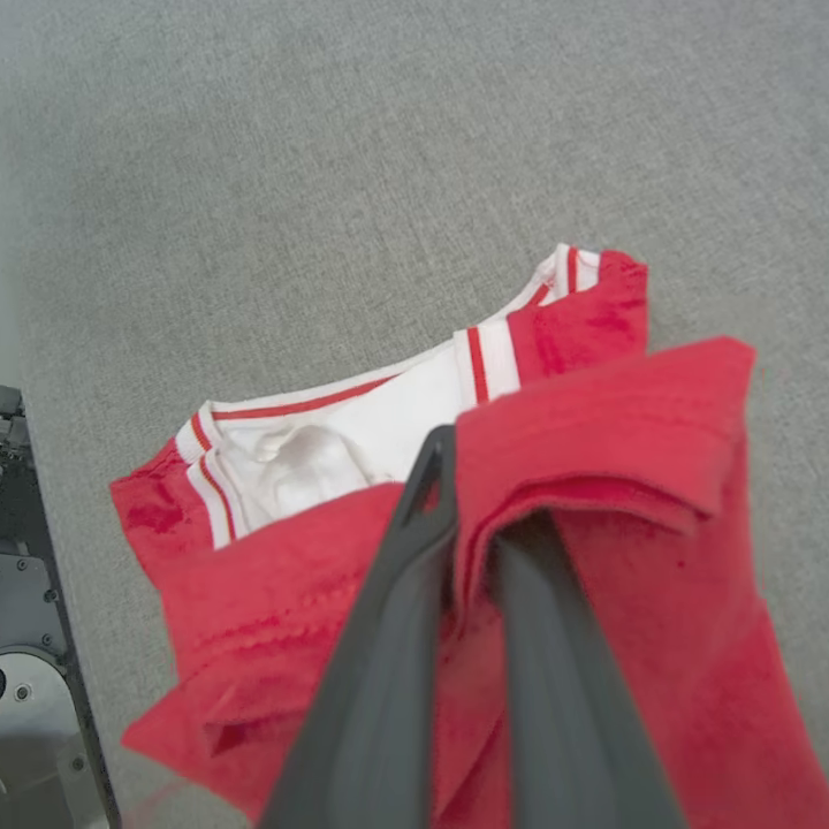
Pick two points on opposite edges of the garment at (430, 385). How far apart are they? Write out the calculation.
Actual span ≈ 19.1 cm
Endpoints: (122, 523), (645, 289)
Span in the image = √((645 − 122)² + (523 − 289)²) = 573 px
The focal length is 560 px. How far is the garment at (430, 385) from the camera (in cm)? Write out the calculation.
Distance from the camera = focal length × actual span / span in the image = 560 × 19.1 / 573 = 18.7 cm
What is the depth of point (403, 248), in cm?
21.5
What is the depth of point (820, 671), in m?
0.167
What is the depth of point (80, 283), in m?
0.235
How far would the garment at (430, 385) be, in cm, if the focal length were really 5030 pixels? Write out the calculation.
Distance from the camera = focal length × actual span / span in the image = 5030 × 19.1 / 573 = 167.7 cm
